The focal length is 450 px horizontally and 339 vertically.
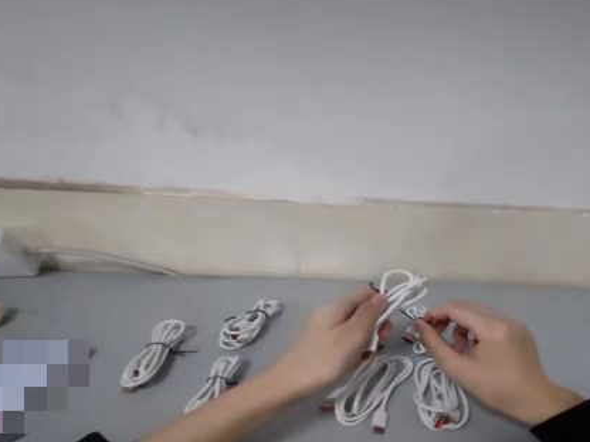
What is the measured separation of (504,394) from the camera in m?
0.246

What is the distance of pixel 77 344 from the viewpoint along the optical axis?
0.408 meters

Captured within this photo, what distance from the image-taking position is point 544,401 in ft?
0.769

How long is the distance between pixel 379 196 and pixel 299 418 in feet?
1.086

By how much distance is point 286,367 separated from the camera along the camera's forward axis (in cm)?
25.2

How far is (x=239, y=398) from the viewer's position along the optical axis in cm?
24.1

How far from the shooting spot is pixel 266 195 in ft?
1.795

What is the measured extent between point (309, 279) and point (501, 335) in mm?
343

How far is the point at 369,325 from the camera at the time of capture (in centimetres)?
28.6

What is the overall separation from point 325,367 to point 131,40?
445 mm

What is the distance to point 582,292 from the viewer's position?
529mm

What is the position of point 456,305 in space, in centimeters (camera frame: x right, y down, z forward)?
(11.0, 7.3, 29.1)

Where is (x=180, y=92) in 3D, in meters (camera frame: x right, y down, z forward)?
(-0.100, -0.152, 0.528)

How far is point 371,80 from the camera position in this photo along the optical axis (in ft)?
1.640

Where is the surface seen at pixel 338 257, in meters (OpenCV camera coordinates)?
(0.052, 0.057, 0.558)

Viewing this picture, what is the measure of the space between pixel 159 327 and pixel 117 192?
229mm
